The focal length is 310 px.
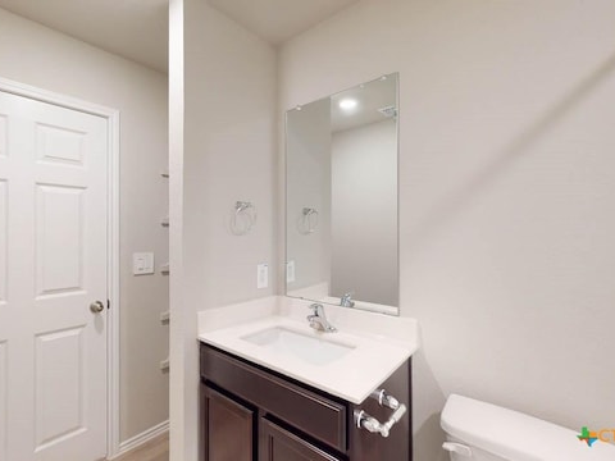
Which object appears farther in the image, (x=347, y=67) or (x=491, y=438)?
(x=347, y=67)

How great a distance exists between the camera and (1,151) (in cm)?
138

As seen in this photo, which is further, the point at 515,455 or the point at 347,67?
the point at 347,67

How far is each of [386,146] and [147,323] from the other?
1.83 m

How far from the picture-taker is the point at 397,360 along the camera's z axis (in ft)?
4.01

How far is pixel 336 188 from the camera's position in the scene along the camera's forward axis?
173 centimetres

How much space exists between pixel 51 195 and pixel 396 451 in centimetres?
207

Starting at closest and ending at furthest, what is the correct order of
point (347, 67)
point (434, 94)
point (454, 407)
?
point (454, 407)
point (434, 94)
point (347, 67)

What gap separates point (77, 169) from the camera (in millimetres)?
1659

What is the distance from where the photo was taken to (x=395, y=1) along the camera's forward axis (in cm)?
148

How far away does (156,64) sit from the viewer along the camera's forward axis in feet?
6.51

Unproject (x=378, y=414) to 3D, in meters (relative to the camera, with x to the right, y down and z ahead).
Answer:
(0.23, 0.62, 1.10)

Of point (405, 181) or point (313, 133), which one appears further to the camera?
point (313, 133)

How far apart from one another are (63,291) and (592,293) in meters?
2.35

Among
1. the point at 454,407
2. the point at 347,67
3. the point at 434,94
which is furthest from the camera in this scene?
the point at 347,67

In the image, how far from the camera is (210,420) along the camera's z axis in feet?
4.43

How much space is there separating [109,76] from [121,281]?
1300mm

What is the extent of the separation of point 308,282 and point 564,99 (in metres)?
1.30

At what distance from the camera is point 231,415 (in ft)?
4.13

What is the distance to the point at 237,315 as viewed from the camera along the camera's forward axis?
1.58m

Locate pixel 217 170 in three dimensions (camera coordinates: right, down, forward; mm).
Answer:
(-463, -299, 1504)

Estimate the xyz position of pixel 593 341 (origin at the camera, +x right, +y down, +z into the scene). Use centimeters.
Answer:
(88, 35, 111)

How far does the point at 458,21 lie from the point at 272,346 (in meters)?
1.65
